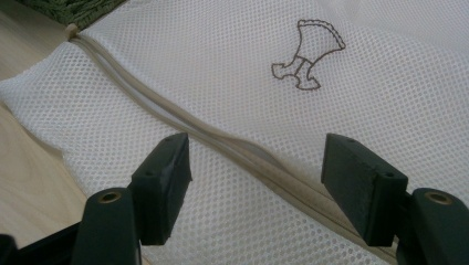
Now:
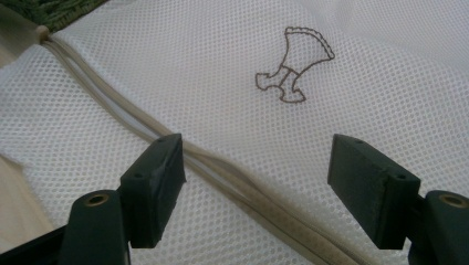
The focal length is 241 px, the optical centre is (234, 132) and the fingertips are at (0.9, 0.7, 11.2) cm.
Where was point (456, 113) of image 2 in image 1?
[464, 95]
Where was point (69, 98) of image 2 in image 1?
[99, 90]
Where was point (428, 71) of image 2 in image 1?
[436, 56]
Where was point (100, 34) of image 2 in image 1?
[123, 31]
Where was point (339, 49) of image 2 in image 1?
[349, 39]
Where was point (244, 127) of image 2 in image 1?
[264, 113]
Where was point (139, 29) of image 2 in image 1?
[160, 25]
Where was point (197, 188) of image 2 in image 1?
[225, 167]
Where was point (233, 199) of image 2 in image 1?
[260, 177]
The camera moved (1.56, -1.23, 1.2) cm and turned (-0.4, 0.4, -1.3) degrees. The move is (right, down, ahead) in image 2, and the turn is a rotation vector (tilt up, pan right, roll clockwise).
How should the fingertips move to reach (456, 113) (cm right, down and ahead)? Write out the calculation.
Match in image 1: (464, 95)
Lens distortion: small
Corrected for the turn = (464, 95) rotated by (0.4, -0.4, 1.3) degrees = (462, 99)
Disparity in y = 99 - 113 = -14 px
Pixels from centre = 99 - 132 = -33 px
Depth = (focal length × move down - pixels from centre × move ahead) / disparity = (241 × (-1.23) - (-33) × 1.2) / (-14) = (-296.43 - (-39.6)) / (-14) = -256.83 / (-14) = 18.3 cm
Right of the camera ≈ 17.0 cm
Down from the camera ≈ -1.5 cm
Offset = (right, down, depth) - fingertips = (17.0, -1.5, 18.3) - (0.9, 0.7, 11.2) = (16.1, -2.2, 7.1) cm
Between the fingers? no
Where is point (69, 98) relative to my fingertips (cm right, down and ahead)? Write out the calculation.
Match in image 1: (99, 90)
Lens distortion: small
Corrected for the turn = (99, 90) rotated by (0.4, -0.4, 1.3) degrees = (98, 85)
Disparity in x = 98 - 69 = 29 px
Pixels from centre = 98 - 234 = -136 px
Depth = (focal length × move right - pixels from centre × move ahead) / disparity = (241 × 1.56 - (-136) × 1.2) / 29 = (375.96 - (-163.2)) / 29 = 539.16 / 29 = 18.6 cm
Right of the camera ≈ -12.9 cm
Down from the camera ≈ -2.6 cm
Offset = (right, down, depth) - fingertips = (-12.9, -2.6, 18.6) - (0.9, 0.7, 11.2) = (-13.8, -3.3, 7.4) cm
Between the fingers? no
